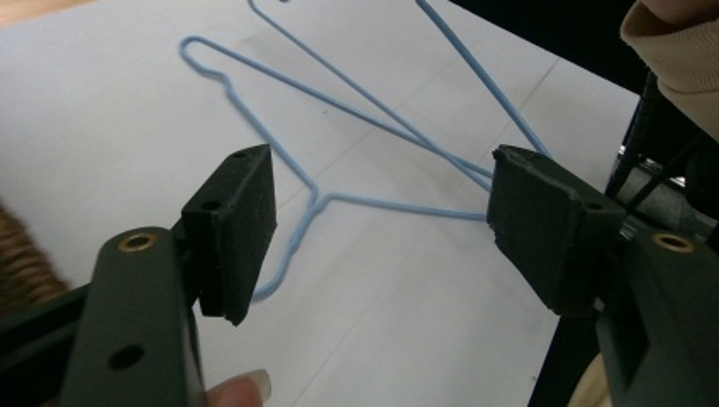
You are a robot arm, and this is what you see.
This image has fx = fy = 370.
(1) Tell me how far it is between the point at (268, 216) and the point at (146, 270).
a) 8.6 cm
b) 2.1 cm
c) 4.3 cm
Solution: c
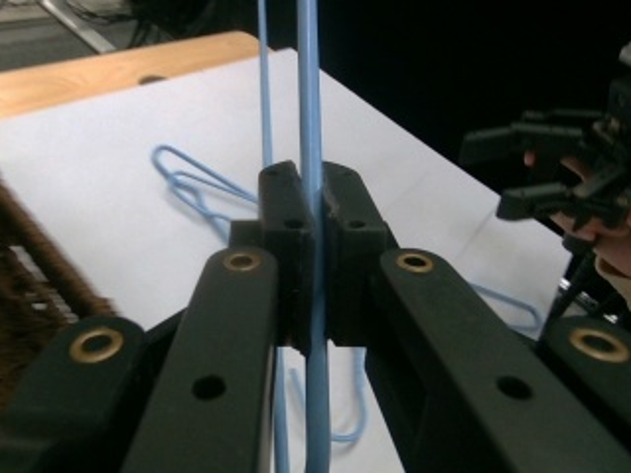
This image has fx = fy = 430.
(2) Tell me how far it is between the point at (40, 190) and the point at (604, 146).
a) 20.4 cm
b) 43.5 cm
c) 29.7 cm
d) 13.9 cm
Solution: b
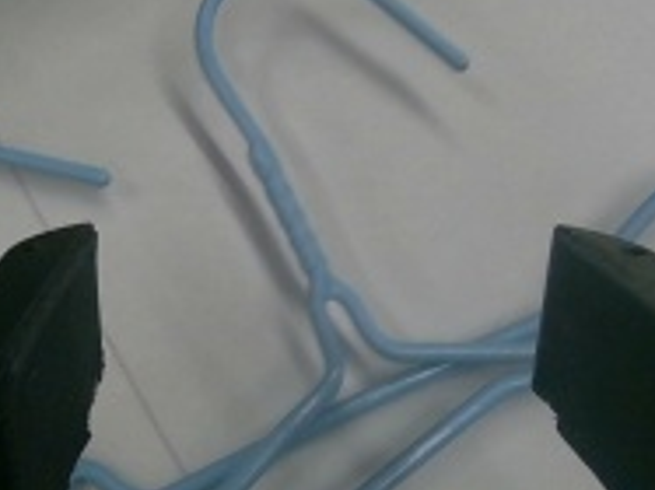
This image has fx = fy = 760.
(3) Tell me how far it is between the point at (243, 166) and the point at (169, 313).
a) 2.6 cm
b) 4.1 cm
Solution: b
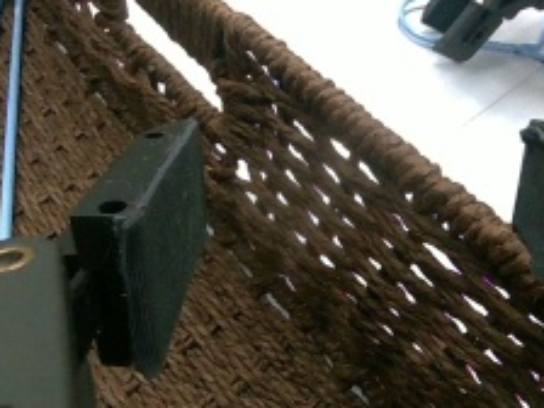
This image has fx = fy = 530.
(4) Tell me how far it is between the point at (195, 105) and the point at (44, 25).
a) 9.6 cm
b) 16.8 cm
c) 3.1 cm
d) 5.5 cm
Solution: b
